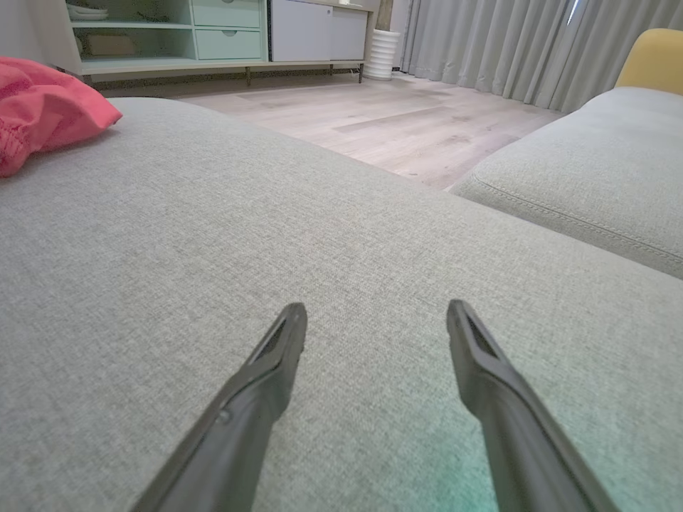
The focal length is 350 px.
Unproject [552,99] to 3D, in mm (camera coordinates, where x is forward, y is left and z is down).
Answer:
(2912, -1791, -1338)

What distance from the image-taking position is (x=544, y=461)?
56mm

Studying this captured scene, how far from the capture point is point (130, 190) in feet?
0.73

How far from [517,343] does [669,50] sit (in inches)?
104.49

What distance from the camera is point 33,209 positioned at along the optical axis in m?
0.20

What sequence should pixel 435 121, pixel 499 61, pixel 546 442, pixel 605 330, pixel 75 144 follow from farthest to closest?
pixel 499 61 > pixel 435 121 > pixel 75 144 > pixel 605 330 > pixel 546 442

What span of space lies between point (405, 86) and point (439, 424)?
10.820ft

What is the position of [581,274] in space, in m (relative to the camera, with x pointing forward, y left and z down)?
(0.190, -0.139, 0.010)

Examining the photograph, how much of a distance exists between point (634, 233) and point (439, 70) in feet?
11.94

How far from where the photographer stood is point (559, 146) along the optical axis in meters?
0.51

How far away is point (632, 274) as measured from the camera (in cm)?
20.4

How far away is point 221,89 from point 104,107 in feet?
7.11

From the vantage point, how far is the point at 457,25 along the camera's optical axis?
10.599 ft

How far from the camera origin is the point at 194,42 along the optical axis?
1.85 m

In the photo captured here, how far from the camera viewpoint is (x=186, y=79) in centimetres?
228.4

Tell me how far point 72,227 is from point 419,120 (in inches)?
84.00

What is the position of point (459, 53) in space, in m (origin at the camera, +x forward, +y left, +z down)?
(3.300, -1.097, -1.882)

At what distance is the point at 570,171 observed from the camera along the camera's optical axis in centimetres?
42.8

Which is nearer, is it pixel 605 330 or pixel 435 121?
pixel 605 330

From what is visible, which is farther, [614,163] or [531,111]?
[531,111]

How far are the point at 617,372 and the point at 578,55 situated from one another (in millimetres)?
3537

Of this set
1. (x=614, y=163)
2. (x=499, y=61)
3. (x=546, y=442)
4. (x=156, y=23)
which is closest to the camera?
(x=546, y=442)

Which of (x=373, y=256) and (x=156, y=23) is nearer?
(x=373, y=256)
